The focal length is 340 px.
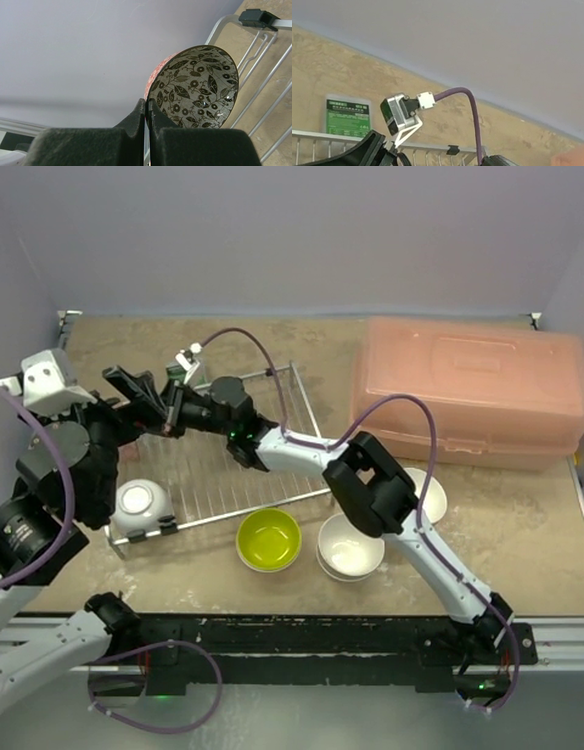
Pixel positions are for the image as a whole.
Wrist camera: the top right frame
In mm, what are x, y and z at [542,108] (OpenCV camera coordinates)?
(253, 62, 856)

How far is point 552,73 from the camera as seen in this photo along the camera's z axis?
0.78m

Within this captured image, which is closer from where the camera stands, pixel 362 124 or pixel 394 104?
pixel 394 104

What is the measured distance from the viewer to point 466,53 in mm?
760

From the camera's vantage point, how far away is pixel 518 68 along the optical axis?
778 mm

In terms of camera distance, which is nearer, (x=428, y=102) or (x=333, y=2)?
(x=428, y=102)

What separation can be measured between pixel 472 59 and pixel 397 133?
0.43m

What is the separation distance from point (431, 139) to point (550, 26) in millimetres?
324

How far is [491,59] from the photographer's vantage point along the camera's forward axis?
2.512 ft

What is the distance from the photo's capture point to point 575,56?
75.1cm

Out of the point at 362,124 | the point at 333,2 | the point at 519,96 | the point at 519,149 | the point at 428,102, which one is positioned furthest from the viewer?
the point at 519,96

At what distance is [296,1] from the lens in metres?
0.69

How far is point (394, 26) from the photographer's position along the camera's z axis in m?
0.72

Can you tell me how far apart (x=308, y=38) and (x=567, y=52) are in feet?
1.77

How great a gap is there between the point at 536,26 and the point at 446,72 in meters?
0.22

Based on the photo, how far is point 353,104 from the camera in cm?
58.4

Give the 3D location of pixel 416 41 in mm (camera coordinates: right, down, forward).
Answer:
(-48, -87, 745)
